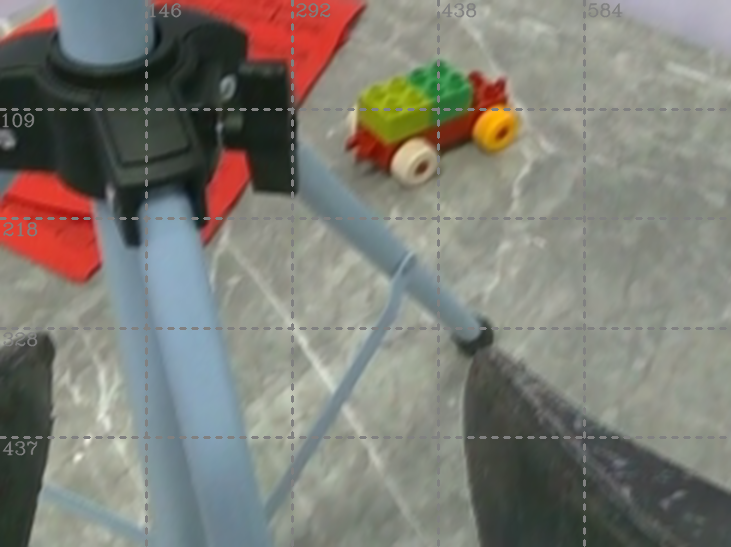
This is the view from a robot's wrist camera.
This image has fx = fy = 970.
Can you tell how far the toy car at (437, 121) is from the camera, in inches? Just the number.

23.0

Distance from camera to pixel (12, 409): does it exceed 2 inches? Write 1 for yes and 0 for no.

1

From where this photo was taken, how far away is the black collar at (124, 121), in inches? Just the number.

7.7

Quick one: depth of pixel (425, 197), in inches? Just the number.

23.0

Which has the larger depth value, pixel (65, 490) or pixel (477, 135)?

pixel (477, 135)

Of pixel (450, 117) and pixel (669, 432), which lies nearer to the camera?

pixel (669, 432)

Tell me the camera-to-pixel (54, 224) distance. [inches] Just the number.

21.4

